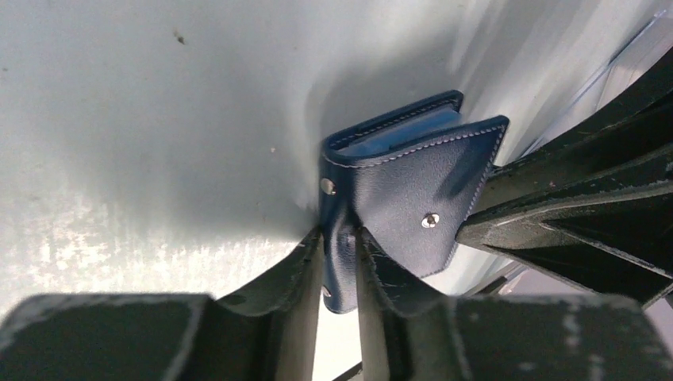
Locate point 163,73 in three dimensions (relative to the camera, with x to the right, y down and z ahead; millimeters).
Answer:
(-39, -26, 75)

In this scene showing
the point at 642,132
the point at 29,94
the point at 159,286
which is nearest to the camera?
the point at 29,94

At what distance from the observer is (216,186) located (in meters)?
0.10

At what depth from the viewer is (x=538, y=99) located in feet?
0.72

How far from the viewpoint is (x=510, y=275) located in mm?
632

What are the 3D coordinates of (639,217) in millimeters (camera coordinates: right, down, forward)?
(121, 11, 136)

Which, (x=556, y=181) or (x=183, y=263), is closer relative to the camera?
(x=183, y=263)

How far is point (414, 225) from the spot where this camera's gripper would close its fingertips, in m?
0.04

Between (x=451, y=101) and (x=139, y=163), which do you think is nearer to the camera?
(x=139, y=163)

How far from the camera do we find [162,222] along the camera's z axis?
9.8 centimetres

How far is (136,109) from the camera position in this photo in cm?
7.6

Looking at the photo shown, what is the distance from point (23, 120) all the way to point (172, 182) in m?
0.03

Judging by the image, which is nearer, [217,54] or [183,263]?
[217,54]

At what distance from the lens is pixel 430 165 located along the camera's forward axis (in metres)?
0.13

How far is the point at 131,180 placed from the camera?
85 millimetres

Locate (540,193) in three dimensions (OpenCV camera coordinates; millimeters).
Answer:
(86, 1, 144)

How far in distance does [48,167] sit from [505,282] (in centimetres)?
65.6

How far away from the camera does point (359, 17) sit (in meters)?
0.10

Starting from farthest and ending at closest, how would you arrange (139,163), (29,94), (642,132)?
(642,132) → (139,163) → (29,94)

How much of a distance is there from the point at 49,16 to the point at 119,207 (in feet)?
0.15

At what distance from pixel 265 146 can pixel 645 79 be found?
0.16 m

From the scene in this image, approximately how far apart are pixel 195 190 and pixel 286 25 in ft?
0.17

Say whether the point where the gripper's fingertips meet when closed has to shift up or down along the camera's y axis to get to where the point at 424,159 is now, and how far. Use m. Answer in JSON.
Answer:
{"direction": "up", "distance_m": 0.031}

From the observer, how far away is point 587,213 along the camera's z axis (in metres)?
0.14

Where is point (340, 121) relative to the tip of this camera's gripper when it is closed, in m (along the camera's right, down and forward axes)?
(0.002, -0.043, -0.031)

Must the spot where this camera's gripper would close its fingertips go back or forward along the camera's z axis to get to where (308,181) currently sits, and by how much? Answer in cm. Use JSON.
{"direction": "back", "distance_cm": 2.3}
